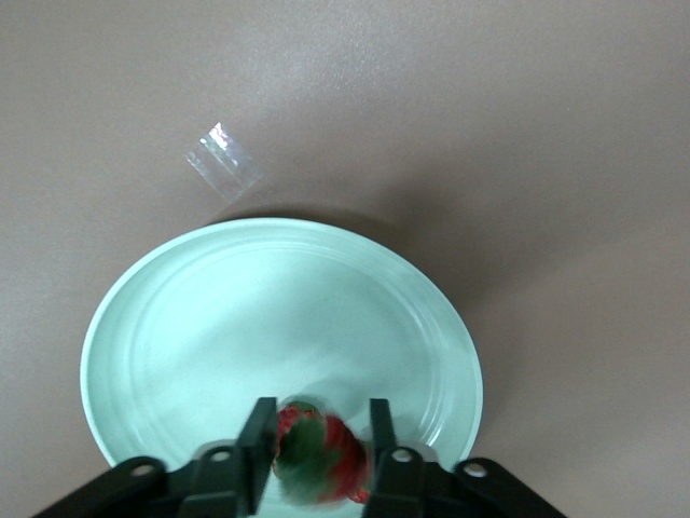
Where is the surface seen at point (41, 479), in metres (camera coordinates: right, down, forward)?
(-0.191, 0.134, 0.258)

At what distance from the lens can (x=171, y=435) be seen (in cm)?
23.4

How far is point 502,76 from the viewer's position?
18.1 cm

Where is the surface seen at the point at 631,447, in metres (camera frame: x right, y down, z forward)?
(0.169, 0.110, 0.247)

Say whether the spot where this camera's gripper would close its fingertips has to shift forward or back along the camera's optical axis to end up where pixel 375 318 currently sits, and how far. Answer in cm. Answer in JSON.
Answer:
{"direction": "forward", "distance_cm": 4.9}

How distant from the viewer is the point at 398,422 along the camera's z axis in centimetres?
23.3

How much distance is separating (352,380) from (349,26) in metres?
0.17

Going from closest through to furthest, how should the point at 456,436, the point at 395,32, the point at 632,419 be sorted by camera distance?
1. the point at 395,32
2. the point at 456,436
3. the point at 632,419

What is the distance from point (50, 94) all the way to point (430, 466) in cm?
21.6

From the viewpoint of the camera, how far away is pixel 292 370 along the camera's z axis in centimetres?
22.5

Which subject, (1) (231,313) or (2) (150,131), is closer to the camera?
(2) (150,131)

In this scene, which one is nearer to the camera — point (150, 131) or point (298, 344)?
point (150, 131)

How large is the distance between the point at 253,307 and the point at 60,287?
102mm

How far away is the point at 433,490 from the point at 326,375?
0.400ft

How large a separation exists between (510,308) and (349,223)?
9.5 cm

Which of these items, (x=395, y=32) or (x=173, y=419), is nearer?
(x=395, y=32)

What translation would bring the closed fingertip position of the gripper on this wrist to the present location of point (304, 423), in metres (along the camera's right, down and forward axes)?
(-0.007, 0.000, -0.002)

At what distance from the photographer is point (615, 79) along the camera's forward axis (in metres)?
0.18

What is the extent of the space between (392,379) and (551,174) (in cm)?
13.0

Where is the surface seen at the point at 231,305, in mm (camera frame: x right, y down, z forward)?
(-60, 21, 212)

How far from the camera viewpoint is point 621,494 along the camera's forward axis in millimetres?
259

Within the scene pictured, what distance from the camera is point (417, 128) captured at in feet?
0.62

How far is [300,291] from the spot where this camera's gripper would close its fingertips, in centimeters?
6.7

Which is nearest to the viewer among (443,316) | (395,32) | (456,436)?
(395,32)

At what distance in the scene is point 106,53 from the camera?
7.05 inches

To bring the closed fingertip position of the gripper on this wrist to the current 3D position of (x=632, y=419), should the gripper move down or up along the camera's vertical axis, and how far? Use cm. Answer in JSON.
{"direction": "down", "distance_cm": 2.8}

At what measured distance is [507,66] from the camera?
180 millimetres
